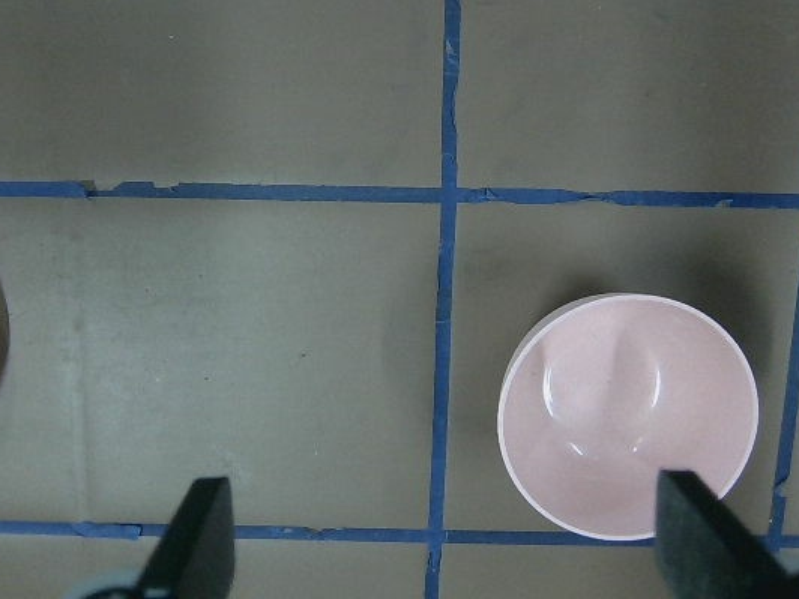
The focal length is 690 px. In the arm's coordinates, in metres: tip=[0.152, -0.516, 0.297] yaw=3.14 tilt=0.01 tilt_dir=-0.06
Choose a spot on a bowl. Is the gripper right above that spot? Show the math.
Bowl: pixel (630, 418)
Where the gripper would land: (413, 285)
Gap right in the picture ≈ 0.143 m
Gap up in the picture ≈ -0.093 m
Picture right, in the arm's axes = (cos(yaw), sin(yaw)) = (cos(3.14), sin(3.14)) = (-1.000, 0.002)
Picture up, in the arm's axes = (-sin(yaw), cos(yaw)) = (-0.002, -1.000)
Move = gap right × picture right + gap up × picture up = 0.143 × (-1.000, 0.002) + (-0.093) × (-0.002, -1.000) = (-0.143, 0.093) m
Target = tip + move = (0.152, -0.516) + (-0.143, 0.093) = (0.009, -0.423) m
Length of the move = √((-0.143)² + 0.093²) = 0.171 m
Lined up (within 0.02 m)? 0.171 ≥ 0.02, so no
